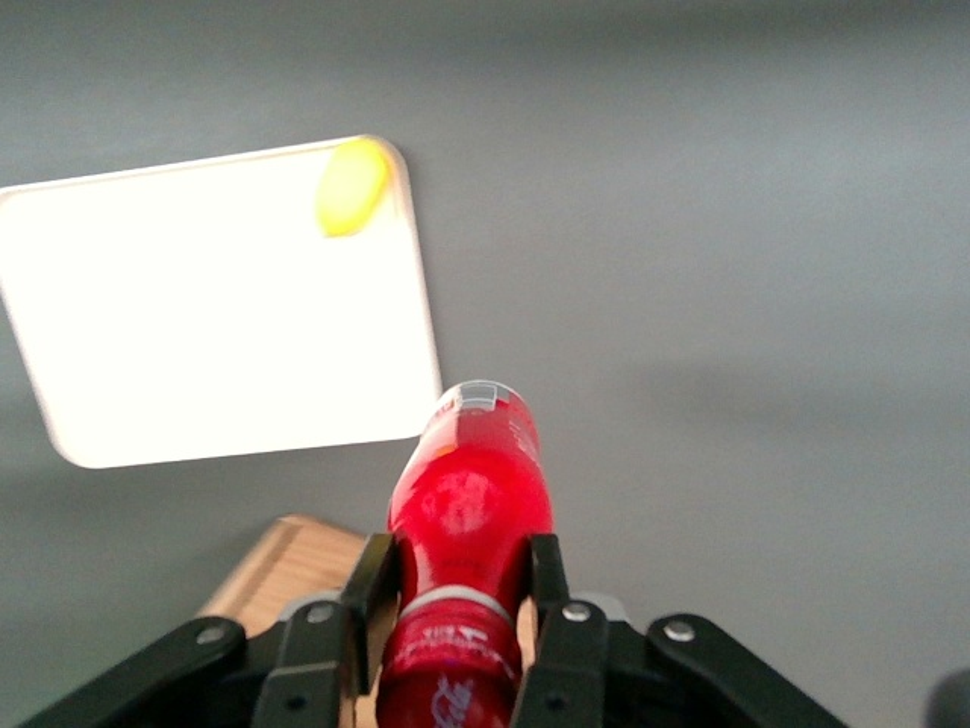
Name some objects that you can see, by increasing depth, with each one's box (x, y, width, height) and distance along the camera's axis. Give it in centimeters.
1. yellow oval object: [315, 138, 76, 99]; 44.2 cm
2. wooden board: [200, 514, 335, 214]; 51.2 cm
3. white cutting board: [0, 140, 441, 327]; 51.4 cm

